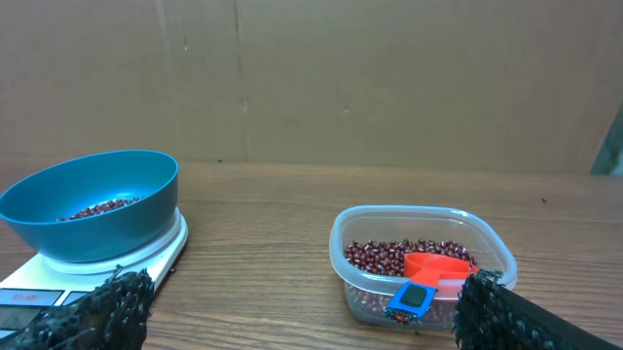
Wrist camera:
Operator: Give the distance from the end effector fingertips to the blue bowl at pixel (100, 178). I need it in inches. Round it.
Robot: 16 inches.
Operator: Camera-to-scoop at pixel (414, 297) range? I need it in inches. Round it.
Robot: 8 inches.
Operator: From the wrist cam's point of view, where is the scoop at pixel (414, 297) relative to the gripper's aim, horizontally and vertically? I need it in inches. Round it.
Robot: Right: 3 inches, down: 4 inches.
Operator: the white scale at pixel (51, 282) less than 20 inches from the end effector fingertips
Robot: Yes.
